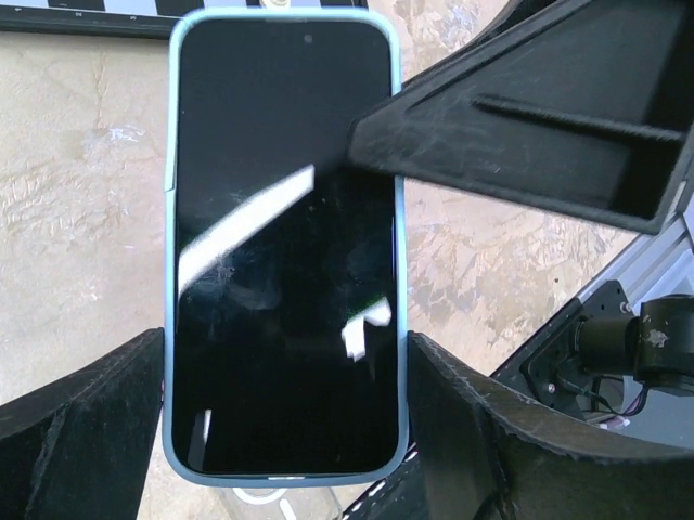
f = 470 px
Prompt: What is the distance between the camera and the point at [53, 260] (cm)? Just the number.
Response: 29.5

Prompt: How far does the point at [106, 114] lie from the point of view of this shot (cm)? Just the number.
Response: 32.3

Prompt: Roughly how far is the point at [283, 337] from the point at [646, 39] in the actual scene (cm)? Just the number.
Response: 12.2

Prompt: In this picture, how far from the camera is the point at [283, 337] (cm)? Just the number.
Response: 14.1

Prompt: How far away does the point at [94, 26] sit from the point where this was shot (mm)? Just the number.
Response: 306

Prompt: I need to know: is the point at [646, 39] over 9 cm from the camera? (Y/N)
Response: Y

